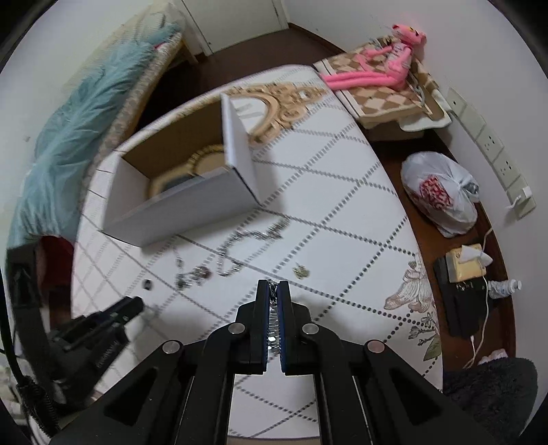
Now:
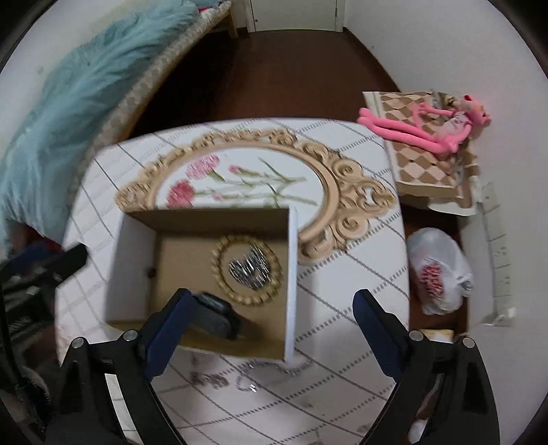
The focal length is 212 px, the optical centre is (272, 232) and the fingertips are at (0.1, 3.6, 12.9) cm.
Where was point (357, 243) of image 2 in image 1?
[300, 122]
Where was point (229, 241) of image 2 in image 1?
[200, 155]
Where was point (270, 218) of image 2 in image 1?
[213, 115]
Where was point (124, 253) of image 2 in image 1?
[118, 186]
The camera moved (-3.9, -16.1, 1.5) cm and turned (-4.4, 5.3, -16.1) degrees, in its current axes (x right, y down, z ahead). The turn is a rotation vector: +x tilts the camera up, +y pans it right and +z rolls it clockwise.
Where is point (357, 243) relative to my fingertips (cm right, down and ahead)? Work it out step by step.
Match in image 1: (300, 122)
Lens distortion: too large to triangulate
Estimated depth ≈ 22.3 cm
Right of the camera ≈ 9.4 cm
Down from the camera ≈ 1.2 cm
From the fingertips = (right, down, depth) - fingertips = (9.4, 1.2, 22.3) - (0.1, 3.6, 12.9) = (9.3, -2.4, 9.4) cm
Between the fingers? no
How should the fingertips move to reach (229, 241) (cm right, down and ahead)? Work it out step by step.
Match in image 1: (200, 155)
Lens distortion: too large to triangulate
Estimated depth ≈ 22.8 cm
Right of the camera = (x - centre x) · depth / focal length = (229 - 272) · 22.8 / 212 = -4.6 cm
Down from the camera = (y - centre y) · depth / focal length = (241 - 232) · 22.8 / 212 = 1.0 cm
From the fingertips = (right, down, depth) - fingertips = (-4.6, 1.0, 22.8) - (0.1, 3.6, 12.9) = (-4.7, -2.6, 9.9) cm
Between the fingers? no
